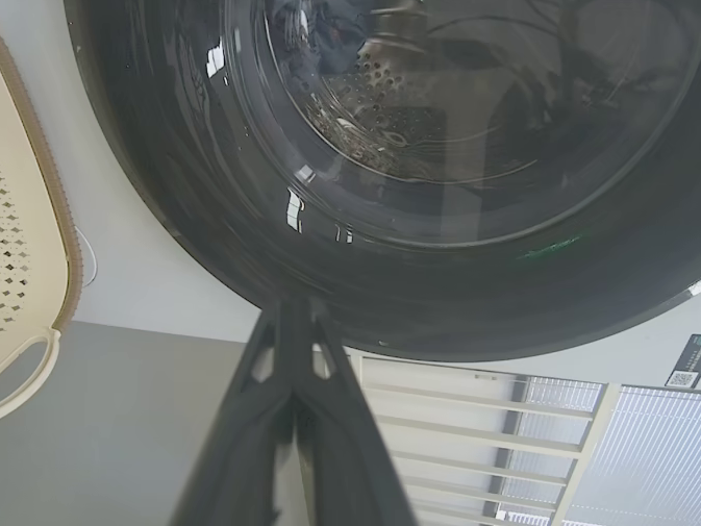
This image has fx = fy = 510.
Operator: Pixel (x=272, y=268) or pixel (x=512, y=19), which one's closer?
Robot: Pixel (x=512, y=19)
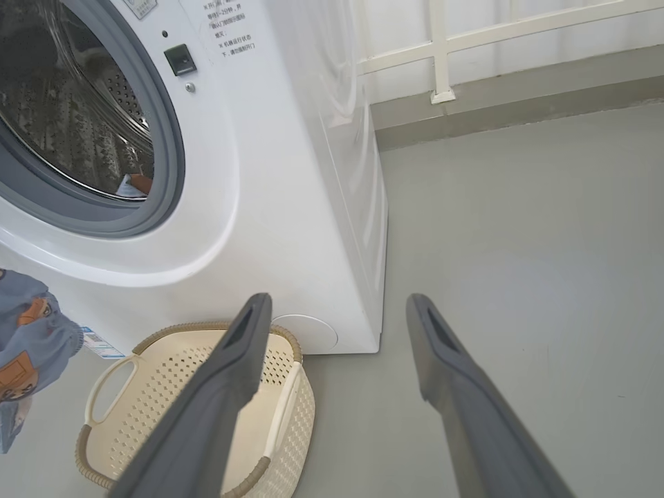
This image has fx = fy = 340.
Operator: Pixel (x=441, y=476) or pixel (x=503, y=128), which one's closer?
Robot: Pixel (x=441, y=476)
